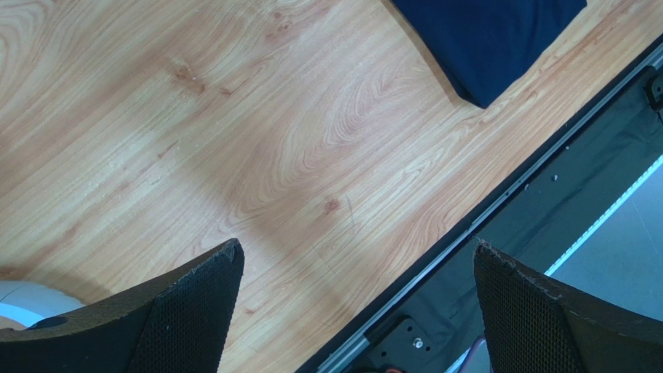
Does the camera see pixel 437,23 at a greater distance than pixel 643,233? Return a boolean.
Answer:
False
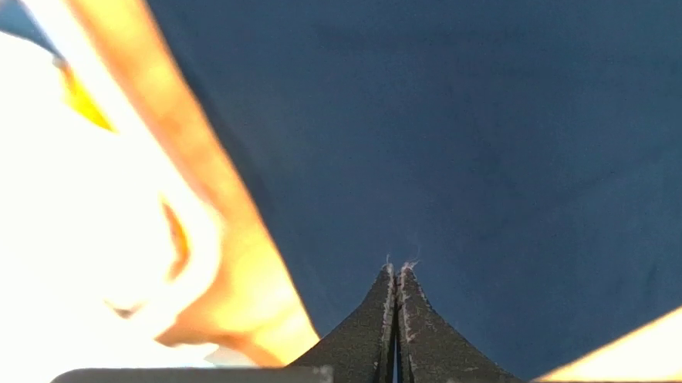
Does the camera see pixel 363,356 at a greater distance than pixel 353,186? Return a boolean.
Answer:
False
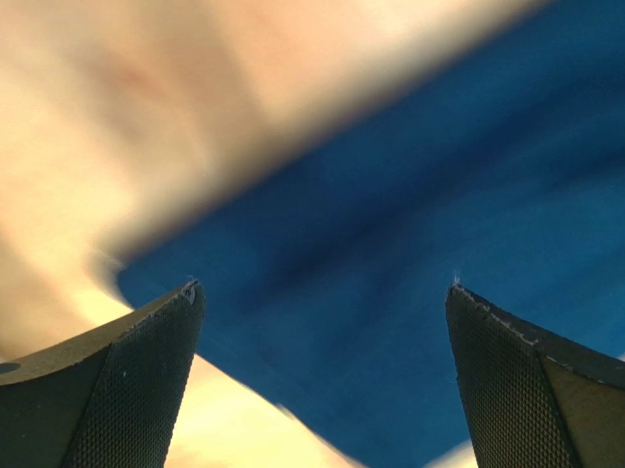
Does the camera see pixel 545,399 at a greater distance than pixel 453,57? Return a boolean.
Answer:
False
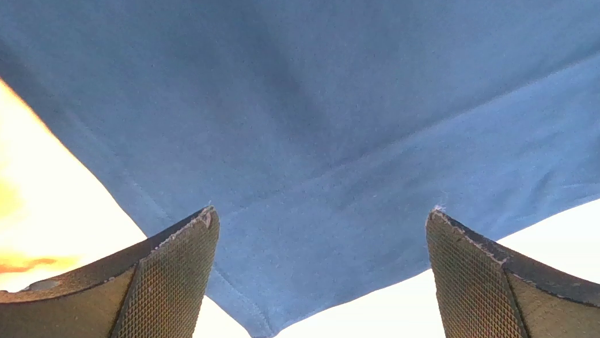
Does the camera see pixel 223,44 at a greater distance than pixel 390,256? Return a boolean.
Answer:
False
